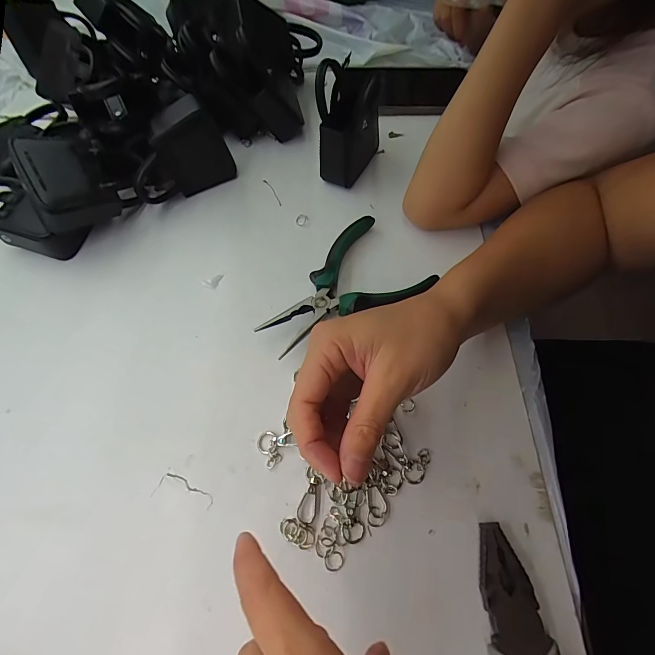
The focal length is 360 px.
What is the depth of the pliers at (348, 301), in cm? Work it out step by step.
Opposite edges: (367, 215), (260, 331)
Physical span across the view ≈ 13.7 cm
Span in pixels = √((367 − 260)² + (331 − 215)²) = 158 px
Distance from the camera = focal length × physical span ÷ span in pixels = 360 × 13.7 ÷ 158 = 31.2 cm
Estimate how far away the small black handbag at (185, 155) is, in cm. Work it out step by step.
Opposite edges: (134, 188), (229, 150)
Physical span across the view ≈ 10.0 cm
Span in pixels = √((229 − 134)² + (188 − 150)²) = 102 px
Distance from the camera = focal length × physical span ÷ span in pixels = 360 × 10.0 ÷ 102 = 35.3 cm
